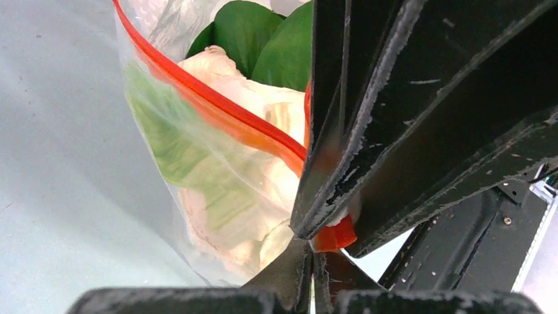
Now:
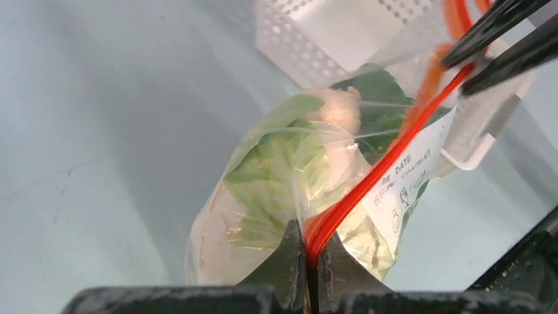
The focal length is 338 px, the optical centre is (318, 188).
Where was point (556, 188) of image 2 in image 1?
hidden
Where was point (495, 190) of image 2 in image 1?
hidden
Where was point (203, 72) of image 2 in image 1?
[102, 85]
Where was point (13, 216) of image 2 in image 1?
out of view
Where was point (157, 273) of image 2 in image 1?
hidden
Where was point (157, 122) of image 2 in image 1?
[67, 149]
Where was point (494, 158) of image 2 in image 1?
hidden
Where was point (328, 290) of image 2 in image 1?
on the gripper
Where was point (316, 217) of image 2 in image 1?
moved
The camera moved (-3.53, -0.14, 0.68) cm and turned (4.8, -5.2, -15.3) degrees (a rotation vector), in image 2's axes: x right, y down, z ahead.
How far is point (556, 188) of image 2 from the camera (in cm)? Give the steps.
Match in image 1: hidden, so can't triangulate
Estimated depth ~ 46.7 cm
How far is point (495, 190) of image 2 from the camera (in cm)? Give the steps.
Match in image 1: hidden, so can't triangulate
Estimated depth ~ 43.6 cm
